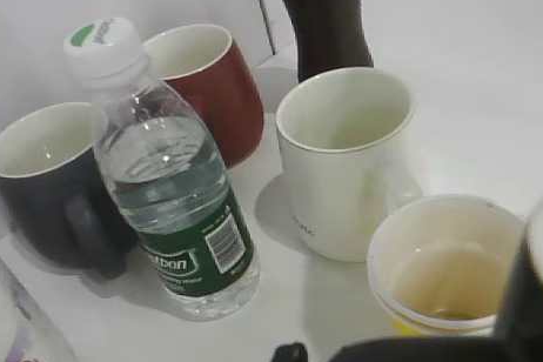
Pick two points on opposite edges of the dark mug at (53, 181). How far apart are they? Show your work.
Actual span ≈ 11.2 cm
Endpoints: (31, 113), (82, 269)
Span in the image = √((82 − 31)² + (269 − 113)²) = 164 px
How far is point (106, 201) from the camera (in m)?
0.348
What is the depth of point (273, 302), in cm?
34.9
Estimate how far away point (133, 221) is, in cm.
29.4
